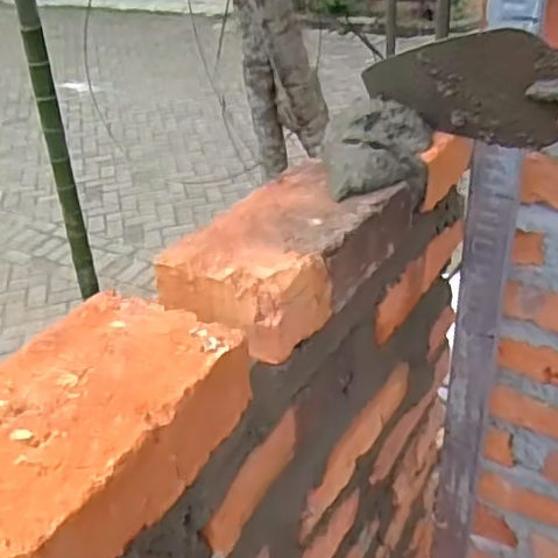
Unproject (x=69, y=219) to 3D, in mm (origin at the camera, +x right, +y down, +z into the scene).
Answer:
(-584, -166, 1992)

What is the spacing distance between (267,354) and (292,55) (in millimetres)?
1194

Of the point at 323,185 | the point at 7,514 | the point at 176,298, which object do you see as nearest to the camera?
the point at 7,514

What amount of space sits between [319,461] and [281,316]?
0.404 feet

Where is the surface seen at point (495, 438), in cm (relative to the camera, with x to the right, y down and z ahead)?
(21.7, 16.0, 72.1)

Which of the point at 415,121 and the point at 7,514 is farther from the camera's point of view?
the point at 415,121

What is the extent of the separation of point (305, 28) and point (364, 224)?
4.822ft

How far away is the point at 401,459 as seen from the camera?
22.63 inches

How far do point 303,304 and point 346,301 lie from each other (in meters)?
0.049

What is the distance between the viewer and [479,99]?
441mm

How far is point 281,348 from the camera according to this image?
1.131 ft

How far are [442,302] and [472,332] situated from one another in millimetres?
69

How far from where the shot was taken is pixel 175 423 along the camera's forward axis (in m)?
0.275

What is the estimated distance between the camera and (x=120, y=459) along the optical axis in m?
0.250

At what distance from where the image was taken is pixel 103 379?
11.24 inches

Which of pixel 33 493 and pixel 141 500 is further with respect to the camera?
pixel 141 500

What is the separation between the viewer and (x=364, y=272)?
1.323 feet

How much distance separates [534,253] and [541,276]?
2.2 centimetres

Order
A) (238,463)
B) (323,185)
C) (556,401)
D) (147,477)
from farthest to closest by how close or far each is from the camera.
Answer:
(556,401) → (323,185) → (238,463) → (147,477)

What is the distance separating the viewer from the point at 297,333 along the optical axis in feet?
1.155

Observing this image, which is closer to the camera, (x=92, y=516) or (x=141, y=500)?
(x=92, y=516)

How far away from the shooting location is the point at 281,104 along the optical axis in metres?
1.654

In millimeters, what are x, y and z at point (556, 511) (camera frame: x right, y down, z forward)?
(280, 235, 729)
